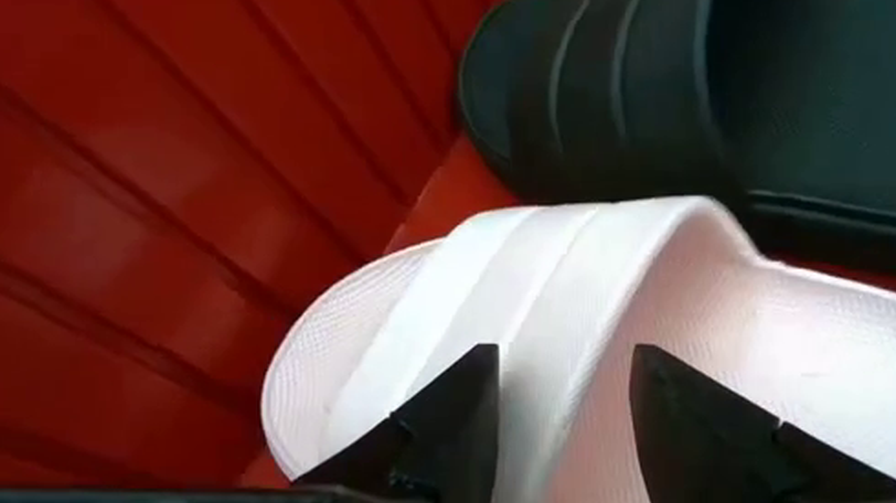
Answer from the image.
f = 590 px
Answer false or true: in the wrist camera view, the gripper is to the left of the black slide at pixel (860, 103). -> True.
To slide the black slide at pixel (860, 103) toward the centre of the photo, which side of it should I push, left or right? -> Right.
